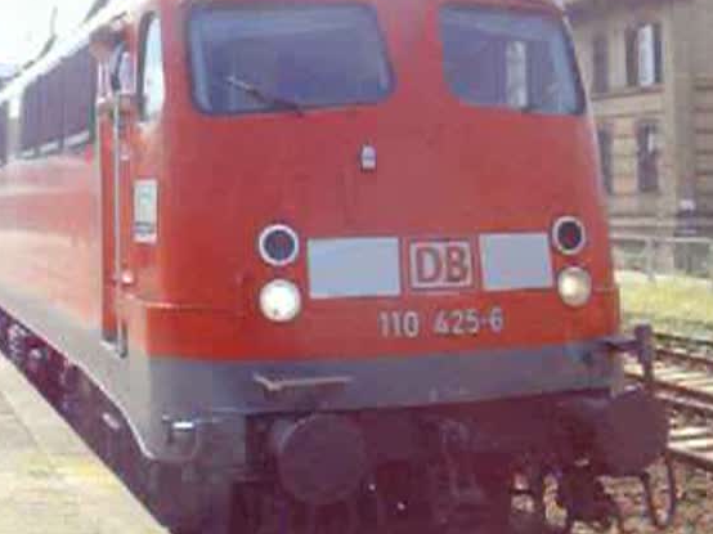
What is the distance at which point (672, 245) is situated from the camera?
26.6m

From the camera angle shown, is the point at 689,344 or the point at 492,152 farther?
the point at 689,344

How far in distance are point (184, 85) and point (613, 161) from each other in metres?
32.5

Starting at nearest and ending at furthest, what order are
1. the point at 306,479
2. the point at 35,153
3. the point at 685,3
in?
1. the point at 306,479
2. the point at 35,153
3. the point at 685,3

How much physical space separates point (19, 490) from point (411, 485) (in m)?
2.39

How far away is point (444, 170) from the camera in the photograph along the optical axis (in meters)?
6.84

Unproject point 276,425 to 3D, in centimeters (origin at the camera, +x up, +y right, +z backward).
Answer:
(-66, -33, -638)

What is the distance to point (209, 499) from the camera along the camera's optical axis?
6.92 metres

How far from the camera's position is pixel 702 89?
35.4 m

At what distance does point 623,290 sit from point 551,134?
18432 millimetres

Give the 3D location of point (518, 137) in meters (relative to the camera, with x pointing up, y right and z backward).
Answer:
(0.61, 0.75, -7.10)

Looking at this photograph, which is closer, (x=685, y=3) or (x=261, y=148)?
(x=261, y=148)

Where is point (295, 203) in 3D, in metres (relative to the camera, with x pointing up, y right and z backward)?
(0.27, -0.26, -6.58)

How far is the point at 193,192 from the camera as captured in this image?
21.6ft

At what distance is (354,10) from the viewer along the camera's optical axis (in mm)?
7018

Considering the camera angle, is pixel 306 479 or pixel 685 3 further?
pixel 685 3

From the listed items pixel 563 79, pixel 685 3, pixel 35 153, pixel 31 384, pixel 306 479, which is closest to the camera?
pixel 306 479

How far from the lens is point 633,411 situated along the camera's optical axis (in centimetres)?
669

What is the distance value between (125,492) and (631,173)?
30.6 metres

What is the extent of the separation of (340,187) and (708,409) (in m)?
6.32

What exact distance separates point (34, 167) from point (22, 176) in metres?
0.84

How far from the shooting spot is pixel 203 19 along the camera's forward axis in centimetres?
688

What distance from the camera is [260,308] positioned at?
254 inches
